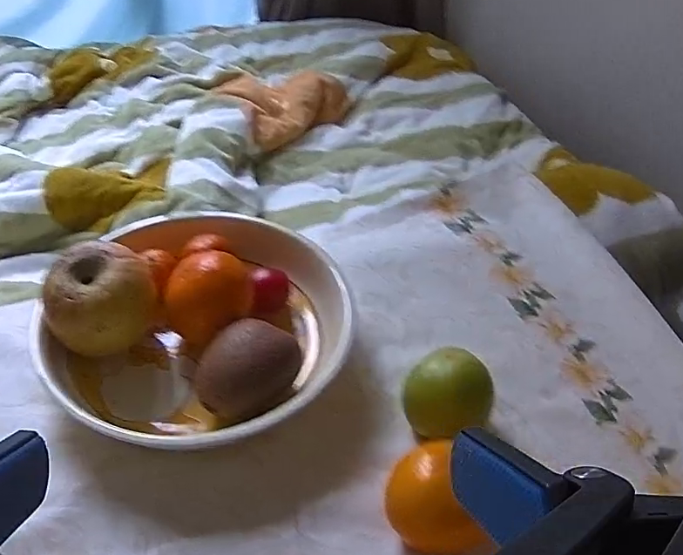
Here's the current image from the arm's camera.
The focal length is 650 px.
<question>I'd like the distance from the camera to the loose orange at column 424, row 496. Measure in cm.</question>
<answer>29.0cm, roughly.</answer>
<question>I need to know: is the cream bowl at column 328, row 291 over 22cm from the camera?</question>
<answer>yes</answer>
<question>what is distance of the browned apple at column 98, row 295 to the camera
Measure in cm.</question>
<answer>That's 34.8cm.</answer>
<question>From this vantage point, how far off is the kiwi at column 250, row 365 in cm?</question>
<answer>I'd say 34.2cm.</answer>
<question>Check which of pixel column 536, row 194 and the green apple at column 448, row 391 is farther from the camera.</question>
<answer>Pixel column 536, row 194 is further.</answer>
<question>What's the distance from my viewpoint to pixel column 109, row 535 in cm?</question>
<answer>30.2cm.</answer>
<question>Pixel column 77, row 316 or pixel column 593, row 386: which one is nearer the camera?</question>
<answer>Pixel column 77, row 316 is closest.</answer>
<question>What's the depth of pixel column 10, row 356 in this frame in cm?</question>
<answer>The depth is 38.8cm.</answer>
